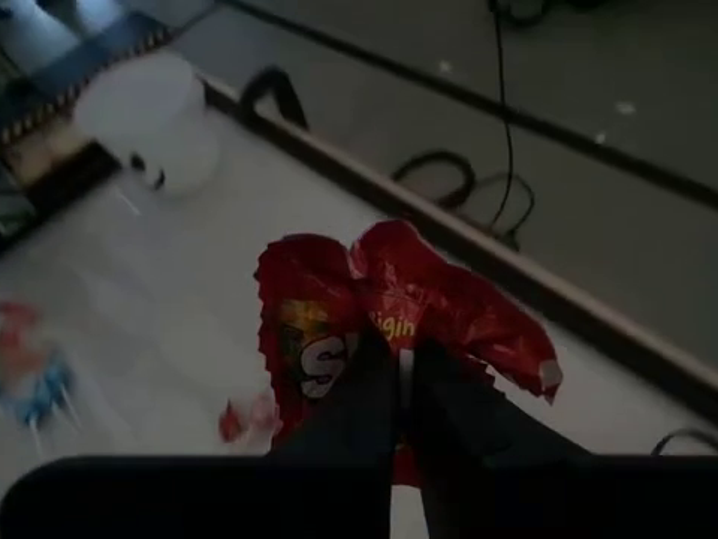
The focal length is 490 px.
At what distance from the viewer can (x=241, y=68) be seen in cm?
234.4

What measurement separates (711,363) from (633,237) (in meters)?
0.40

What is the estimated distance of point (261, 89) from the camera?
666 millimetres

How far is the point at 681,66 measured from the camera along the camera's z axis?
1751mm

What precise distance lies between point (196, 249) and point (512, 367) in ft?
1.69

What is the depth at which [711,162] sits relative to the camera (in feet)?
4.92

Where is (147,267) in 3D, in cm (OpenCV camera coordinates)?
(-24.8, -0.3, 56.4)

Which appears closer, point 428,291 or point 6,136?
point 428,291

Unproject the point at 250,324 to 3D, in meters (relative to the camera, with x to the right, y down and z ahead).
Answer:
(-0.110, 0.056, 0.492)

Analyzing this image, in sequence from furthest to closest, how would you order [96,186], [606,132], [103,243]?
[606,132]
[96,186]
[103,243]

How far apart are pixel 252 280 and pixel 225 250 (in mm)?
60

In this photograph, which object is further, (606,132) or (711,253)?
(606,132)

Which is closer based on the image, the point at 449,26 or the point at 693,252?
the point at 693,252

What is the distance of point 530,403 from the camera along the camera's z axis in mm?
397

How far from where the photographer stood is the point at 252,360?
47.0 cm

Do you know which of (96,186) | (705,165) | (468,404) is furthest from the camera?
(705,165)

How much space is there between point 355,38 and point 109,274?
2.05 metres

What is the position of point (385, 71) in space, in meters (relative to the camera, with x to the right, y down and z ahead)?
(0.112, -0.854, 2.092)

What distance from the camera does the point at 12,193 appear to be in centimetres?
65.0

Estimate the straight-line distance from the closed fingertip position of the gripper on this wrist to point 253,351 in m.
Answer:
0.39

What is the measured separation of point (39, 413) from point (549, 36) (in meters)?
2.17

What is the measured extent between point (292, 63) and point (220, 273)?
1.99 metres

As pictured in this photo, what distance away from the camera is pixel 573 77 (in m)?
1.83

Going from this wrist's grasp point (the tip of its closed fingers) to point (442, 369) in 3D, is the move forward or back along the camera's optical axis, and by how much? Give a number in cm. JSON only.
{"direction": "back", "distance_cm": 2.3}

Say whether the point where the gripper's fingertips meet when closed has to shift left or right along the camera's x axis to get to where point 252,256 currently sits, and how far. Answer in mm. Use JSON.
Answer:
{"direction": "left", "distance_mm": 129}

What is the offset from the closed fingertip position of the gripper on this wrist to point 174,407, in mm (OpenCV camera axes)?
(-185, 112, 347)

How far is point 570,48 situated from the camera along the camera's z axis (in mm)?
1926
